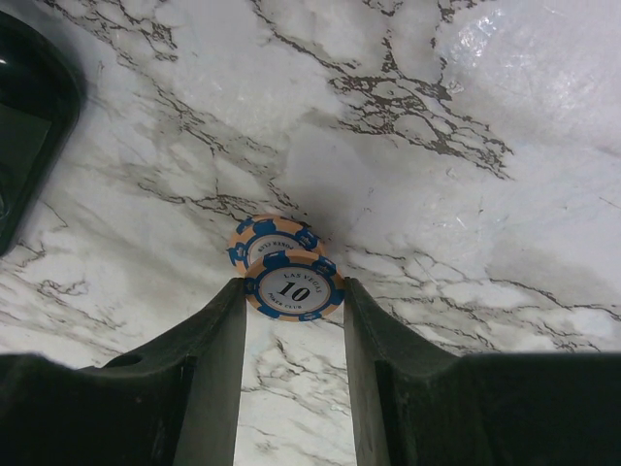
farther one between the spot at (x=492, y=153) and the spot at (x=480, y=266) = spot at (x=480, y=266)
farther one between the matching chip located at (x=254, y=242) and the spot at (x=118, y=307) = spot at (x=118, y=307)
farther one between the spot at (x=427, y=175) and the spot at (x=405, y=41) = spot at (x=427, y=175)
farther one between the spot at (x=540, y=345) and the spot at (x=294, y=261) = spot at (x=540, y=345)
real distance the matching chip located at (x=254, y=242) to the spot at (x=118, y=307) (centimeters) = 10.3
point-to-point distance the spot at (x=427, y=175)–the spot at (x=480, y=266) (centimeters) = 4.7
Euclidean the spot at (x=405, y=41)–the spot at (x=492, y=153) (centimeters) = 4.8
